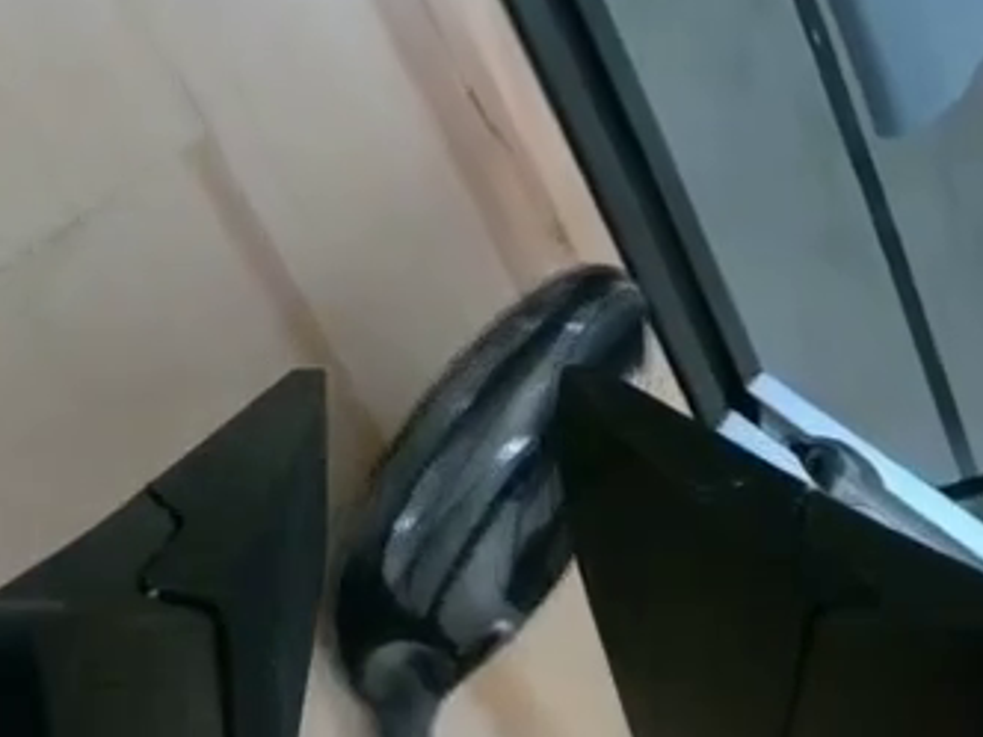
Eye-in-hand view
Please find the distance between the spoon at (490,478) and the gripper's fingertips.
About 1.3 cm.
